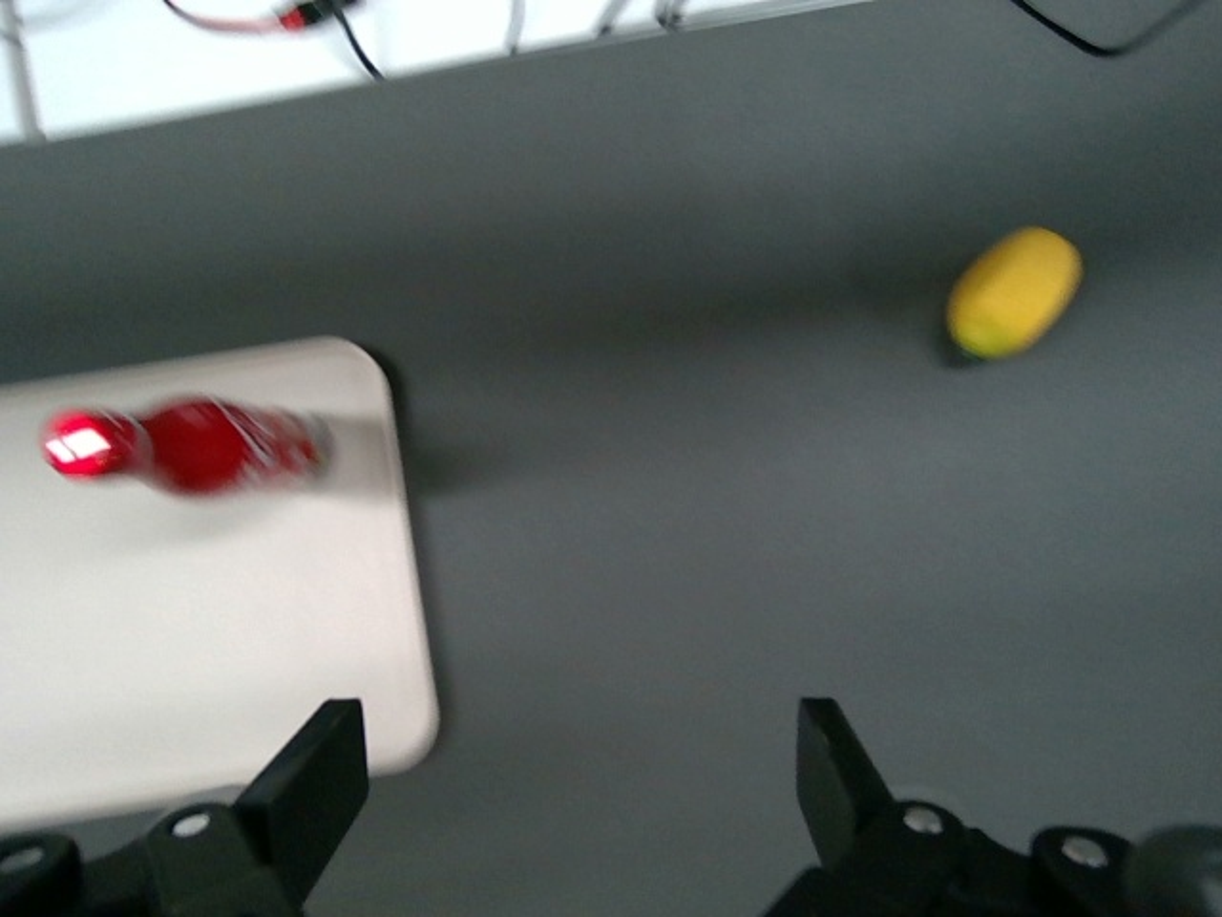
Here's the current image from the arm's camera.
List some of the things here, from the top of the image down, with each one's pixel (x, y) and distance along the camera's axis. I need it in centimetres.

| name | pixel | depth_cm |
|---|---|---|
| yellow mango | [1012, 295] | 42.0 |
| red bottle | [197, 446] | 33.1 |
| white tray | [155, 650] | 46.0 |

